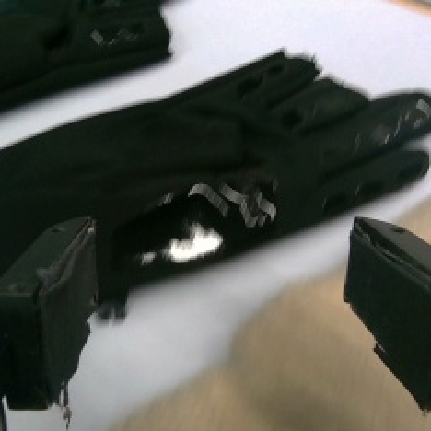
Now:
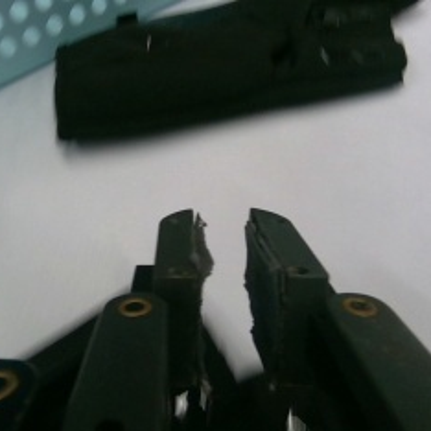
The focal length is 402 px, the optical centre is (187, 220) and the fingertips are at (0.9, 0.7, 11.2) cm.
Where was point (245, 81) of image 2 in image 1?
[21, 68]
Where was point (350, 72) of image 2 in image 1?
[122, 50]
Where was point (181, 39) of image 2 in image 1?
out of view
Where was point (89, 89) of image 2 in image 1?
out of view
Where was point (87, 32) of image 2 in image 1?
out of view
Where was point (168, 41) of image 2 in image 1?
out of view
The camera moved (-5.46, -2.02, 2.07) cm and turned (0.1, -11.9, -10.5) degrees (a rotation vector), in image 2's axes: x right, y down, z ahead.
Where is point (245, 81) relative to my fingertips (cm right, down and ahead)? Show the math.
Same point in image 1: (21, 68)
Lens distortion: small
Without the rotation = (21, 68) rotated by (-0.1, 11.9, 10.5) degrees = (140, 58)
Parallax in x = 140 - 245 = -105 px
Pixels from centre = 140 - 187 = -47 px
Depth = (focal length × move right - pixels from centre × move ahead) / parallax = (402 × (-5.46) - (-47) × 2.07) / (-105) = (-2194.92 - (-97.29)) / (-105) = -2097.63 / (-105) = 20.0 cm
Right of the camera = (x - centre x) × depth / focal length = (245 - 187) × 20.0 / 402 = 2.9 cm
Down from the camera = (y - centre y) × depth / focal length = (81 - 220) × 20.0 / 402 = -6.9 cm
Offset = (right, down, depth) - fingertips = (2.9, -6.9, 20.0) - (0.9, 0.7, 11.2) = (2.0, -7.6, 8.8) cm
Would closing now pinch that exact spot? no
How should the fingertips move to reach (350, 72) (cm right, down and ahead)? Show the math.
Same point in image 1: (122, 50)
Lens distortion: small
Without the rotation = (122, 50) rotated by (-0.1, 11.9, 10.5) degrees = (237, 50)
Parallax in x = 237 - 350 = -113 px
Pixels from centre = 237 - 187 = 50 px
Depth = (focal length × move right - pixels from centre × move ahead) / parallax = (402 × (-5.46) - 50 × 2.07) / (-113) = (-2194.92 - 103.5) / (-113) = -2298.42 / (-113) = 20.3 cm
Right of the camera = (x - centre x) × depth / focal length = (350 - 187) × 20.3 / 402 = 8.2 cm
Down from the camera = (y - centre y) × depth / focal length = (72 - 220) × 20.3 / 402 = -7.5 cm
Offset = (right, down, depth) - fingertips = (8.2, -7.5, 20.3) - (0.9, 0.7, 11.2) = (7.3, -8.2, 9.1) cm
Would closing now pinch that exact spot? no
